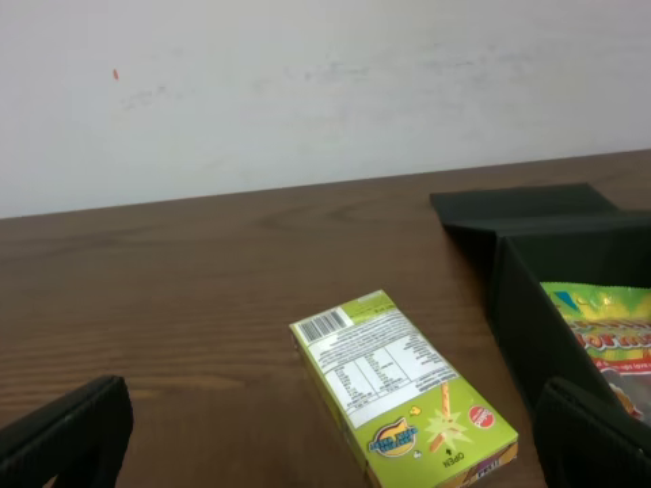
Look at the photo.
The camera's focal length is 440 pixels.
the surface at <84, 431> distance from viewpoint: 3 inches
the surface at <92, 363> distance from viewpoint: 14 inches
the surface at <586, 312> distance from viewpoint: 12 inches
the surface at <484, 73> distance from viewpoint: 22 inches
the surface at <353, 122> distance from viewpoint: 23 inches
